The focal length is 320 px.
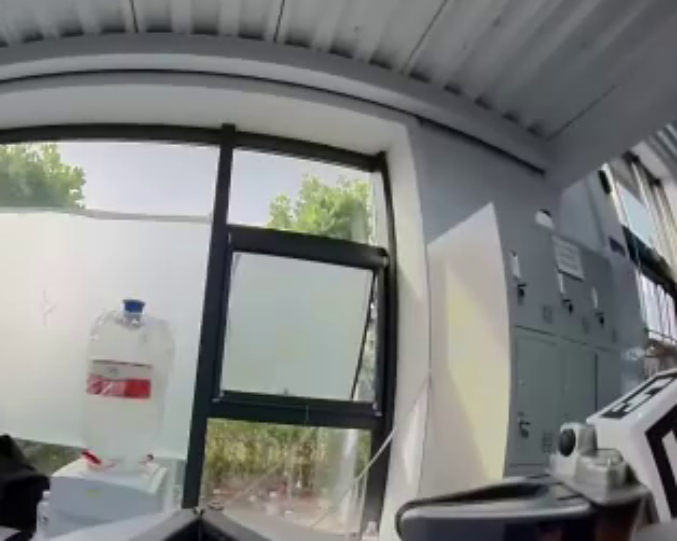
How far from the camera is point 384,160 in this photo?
86.44 inches

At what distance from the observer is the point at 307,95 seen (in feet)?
5.901

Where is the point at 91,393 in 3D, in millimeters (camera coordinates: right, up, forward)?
(-644, -312, 653)

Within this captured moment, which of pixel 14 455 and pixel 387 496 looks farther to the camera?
pixel 387 496

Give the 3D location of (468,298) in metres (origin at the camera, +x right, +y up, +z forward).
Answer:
(0.520, -0.095, 1.379)

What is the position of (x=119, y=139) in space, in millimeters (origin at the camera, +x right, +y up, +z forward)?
(-1177, 853, 1627)

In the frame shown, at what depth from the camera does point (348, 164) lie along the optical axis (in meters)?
2.166

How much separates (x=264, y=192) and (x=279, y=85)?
1.951ft

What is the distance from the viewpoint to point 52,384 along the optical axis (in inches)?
41.52

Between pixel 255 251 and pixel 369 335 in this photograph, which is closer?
pixel 255 251

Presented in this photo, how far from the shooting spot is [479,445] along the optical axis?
1114mm

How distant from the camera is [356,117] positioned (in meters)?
1.928

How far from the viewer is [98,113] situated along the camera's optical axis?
1.520 metres

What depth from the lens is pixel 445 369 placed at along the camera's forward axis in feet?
4.570

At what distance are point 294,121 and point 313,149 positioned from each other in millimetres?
227

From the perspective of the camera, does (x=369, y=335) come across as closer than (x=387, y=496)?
No

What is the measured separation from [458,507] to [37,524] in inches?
62.73

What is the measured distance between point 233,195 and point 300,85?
2.334 ft

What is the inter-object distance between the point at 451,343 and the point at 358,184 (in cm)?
117.9

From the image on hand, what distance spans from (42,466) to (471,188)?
108.92 inches

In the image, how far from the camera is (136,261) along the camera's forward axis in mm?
1439
